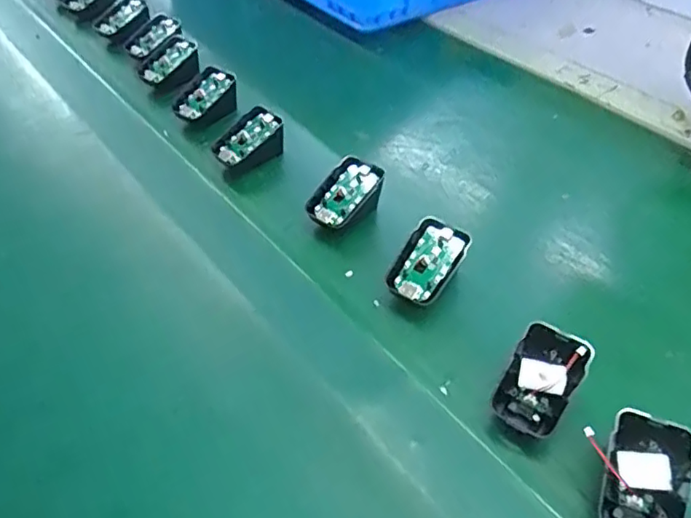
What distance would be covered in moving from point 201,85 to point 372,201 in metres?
0.250

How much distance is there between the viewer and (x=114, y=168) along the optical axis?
552 mm

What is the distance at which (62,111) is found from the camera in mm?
647

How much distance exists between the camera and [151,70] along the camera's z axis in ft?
2.195

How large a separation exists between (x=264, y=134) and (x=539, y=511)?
15.65 inches

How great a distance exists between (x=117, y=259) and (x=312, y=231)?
0.163 metres

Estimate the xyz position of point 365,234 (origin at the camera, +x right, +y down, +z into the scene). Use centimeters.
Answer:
(1.7, -2.2, 51.3)

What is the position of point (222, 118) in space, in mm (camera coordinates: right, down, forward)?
(-133, -153, 630)

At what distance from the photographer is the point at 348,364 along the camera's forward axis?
15.77 inches

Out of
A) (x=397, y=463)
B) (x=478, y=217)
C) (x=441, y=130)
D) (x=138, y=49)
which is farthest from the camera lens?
(x=138, y=49)

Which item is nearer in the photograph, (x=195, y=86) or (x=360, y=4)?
(x=195, y=86)

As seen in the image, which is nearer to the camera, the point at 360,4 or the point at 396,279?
the point at 396,279

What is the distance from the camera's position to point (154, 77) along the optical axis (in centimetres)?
66.8

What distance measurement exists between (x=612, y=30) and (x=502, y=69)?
0.198m

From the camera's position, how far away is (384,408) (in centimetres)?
38.0

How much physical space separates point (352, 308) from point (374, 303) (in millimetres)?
20

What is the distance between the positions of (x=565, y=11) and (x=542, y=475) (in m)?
0.702

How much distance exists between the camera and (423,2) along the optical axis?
79.6 cm

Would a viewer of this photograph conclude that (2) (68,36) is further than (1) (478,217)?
Yes

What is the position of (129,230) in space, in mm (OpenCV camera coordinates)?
(-182, -24, 490)

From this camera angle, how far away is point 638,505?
0.330 m

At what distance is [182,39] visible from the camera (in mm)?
684

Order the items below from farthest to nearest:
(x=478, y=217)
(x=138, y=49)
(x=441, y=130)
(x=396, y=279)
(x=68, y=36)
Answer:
(x=68, y=36)
(x=138, y=49)
(x=441, y=130)
(x=478, y=217)
(x=396, y=279)
